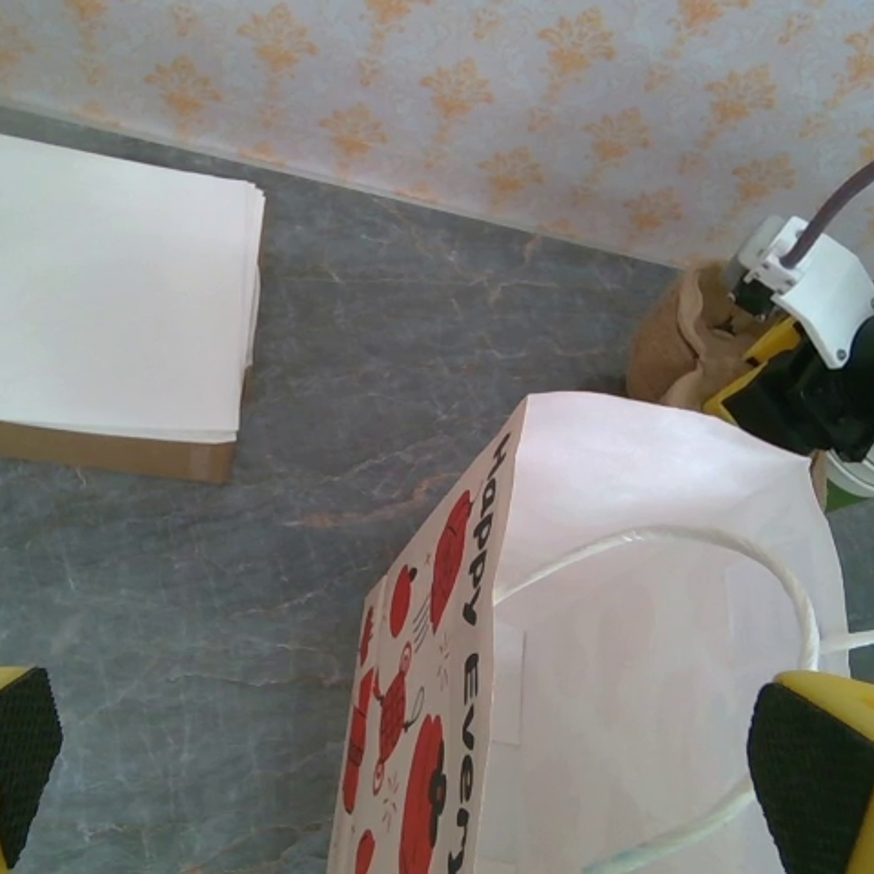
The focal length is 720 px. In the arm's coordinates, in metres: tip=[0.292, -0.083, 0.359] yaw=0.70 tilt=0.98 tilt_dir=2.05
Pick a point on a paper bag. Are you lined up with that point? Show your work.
Paper bag: pixel (641, 601)
Spot straight below the gripper: (215, 796)
Error right in the image ~ 0.179 m
Error up in the image ~ 0.078 m
Image right, in the arm's axes = (cos(yaw), sin(yaw)) = (cos(0.70), sin(0.70)) = (0.765, 0.644)
Image up, in the arm's axes = (-sin(yaw), cos(yaw)) = (-0.644, 0.765)
Move = error right * image right + error up * image up = 0.179 * (0.765, 0.644) + 0.078 * (-0.644, 0.765) = (0.087, 0.175) m
Target = tip + move = (0.292, -0.083) + (0.087, 0.175) = (0.379, 0.092) m
Distance to move = sqrt(0.087**2 + 0.175**2) = 0.195 m
Lined up (within 0.02 m)? 0.195 >= 0.02, so no
